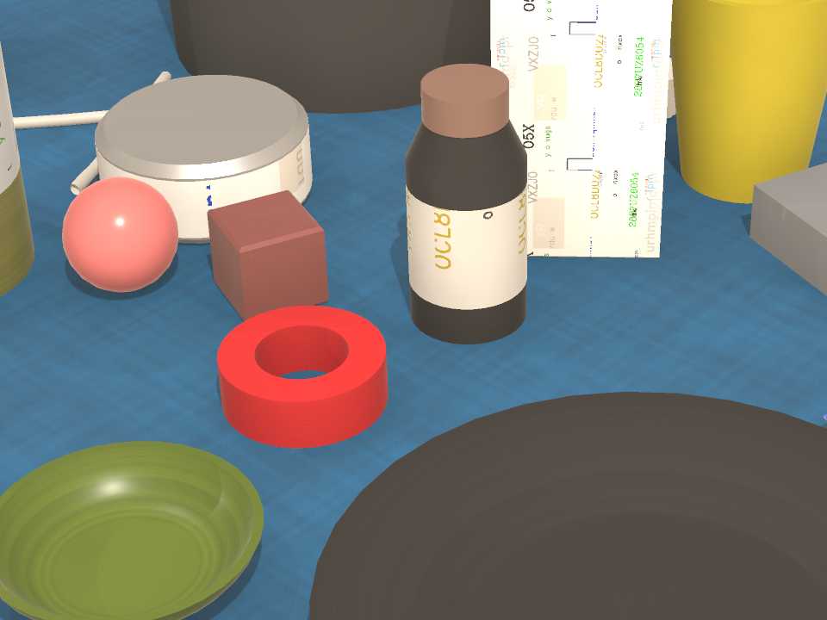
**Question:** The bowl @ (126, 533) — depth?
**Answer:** The bowl @ (126, 533) sits about 0.575 m away.

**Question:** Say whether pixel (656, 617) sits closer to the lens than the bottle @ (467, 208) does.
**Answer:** yes

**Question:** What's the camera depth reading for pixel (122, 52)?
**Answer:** Roughly 0.873 m from the viewpoint.

